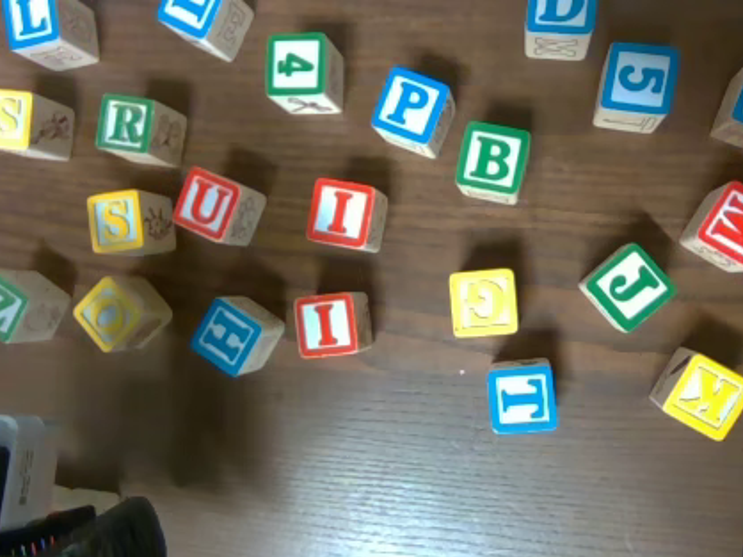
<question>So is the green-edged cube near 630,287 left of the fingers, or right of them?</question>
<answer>Right, judging by the image.</answer>
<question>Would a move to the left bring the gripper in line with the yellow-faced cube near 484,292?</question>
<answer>No</answer>
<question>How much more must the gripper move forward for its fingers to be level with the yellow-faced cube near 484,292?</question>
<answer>It's 0.178 meters.</answer>
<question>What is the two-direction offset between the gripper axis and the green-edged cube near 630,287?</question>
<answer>In the gripper's frame, pointing the fingers straight at the green-edged cube near 630,287 calls for a shift of 0.086 meters to the right and 0.024 meters down.</answer>
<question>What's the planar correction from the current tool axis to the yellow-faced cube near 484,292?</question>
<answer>Move the gripper 0.021 meters to the right and 0.030 meters down.</answer>
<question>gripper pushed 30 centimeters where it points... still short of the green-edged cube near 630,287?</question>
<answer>No</answer>
